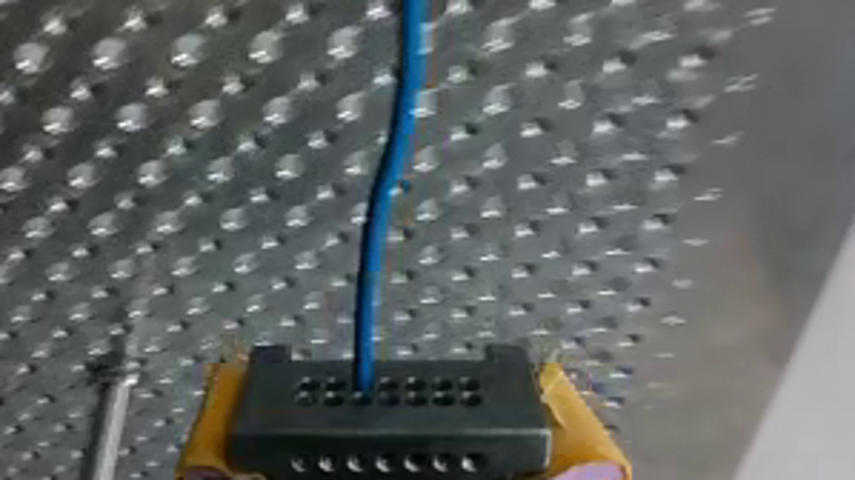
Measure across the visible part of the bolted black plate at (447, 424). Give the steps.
Actual span ≈ 4.0 cm
Opposite edges: (235, 414), (544, 414)
Apparent span = 544 - 235 = 309 px
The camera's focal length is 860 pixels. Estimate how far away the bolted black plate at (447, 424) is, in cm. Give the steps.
Distance = focal length · actual span / apparent span = 860 · 4.0 / 309 = 11.1 cm
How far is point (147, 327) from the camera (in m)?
0.301
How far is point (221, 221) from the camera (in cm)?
26.4
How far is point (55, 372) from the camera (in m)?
0.320
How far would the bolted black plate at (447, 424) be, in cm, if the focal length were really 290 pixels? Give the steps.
Distance = focal length · actual span / apparent span = 290 · 4.0 / 309 = 3.8 cm
